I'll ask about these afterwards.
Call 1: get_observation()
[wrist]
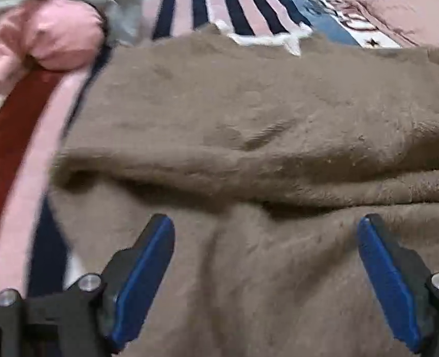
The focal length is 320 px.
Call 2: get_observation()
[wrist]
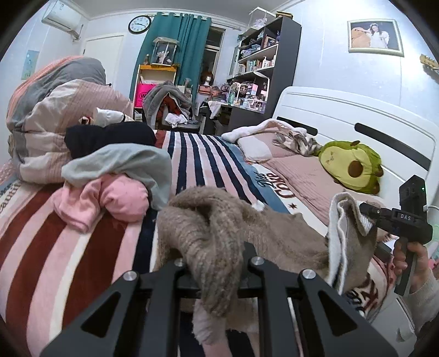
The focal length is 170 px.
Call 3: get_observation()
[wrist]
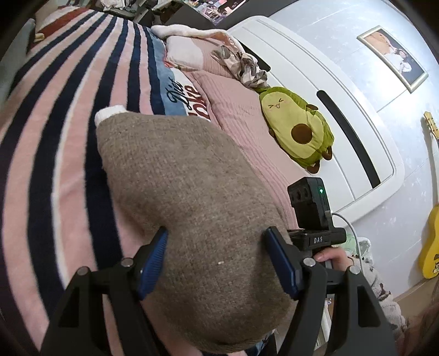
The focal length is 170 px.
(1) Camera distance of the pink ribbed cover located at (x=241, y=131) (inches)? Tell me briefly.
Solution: Looks like 17.4 inches.
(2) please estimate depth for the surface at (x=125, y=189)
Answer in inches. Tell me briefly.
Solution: 4.7 inches.
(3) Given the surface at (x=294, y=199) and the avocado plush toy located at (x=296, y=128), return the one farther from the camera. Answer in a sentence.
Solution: The avocado plush toy located at (x=296, y=128) is deeper.
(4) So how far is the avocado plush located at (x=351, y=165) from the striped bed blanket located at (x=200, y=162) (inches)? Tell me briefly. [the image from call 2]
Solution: Best guess: 28.3 inches.
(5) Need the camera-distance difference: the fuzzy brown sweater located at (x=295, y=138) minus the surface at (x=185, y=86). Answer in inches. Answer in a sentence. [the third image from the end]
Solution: Depth difference is -3.7 inches.
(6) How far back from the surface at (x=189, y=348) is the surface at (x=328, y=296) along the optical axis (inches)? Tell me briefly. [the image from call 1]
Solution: Around 1.2 inches, I think.
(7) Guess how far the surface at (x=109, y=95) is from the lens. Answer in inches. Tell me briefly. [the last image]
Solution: Estimated at 9.1 inches.
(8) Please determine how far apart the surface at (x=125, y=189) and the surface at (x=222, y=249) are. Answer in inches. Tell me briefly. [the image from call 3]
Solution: roughly 3.4 inches
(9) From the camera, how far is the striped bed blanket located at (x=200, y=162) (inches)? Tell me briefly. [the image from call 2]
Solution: 30.3 inches or so.
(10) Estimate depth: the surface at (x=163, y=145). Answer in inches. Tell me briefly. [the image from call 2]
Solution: Maybe 34.8 inches.
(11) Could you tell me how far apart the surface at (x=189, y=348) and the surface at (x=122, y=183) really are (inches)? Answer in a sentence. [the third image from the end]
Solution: It's about 4.7 inches.
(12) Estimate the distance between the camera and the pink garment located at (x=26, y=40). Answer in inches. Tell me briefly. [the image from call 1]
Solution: Estimated at 13.4 inches.
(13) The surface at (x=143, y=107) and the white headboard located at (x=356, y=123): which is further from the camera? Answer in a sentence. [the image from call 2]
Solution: The farther one is the surface at (x=143, y=107).
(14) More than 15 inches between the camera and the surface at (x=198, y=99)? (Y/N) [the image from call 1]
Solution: N
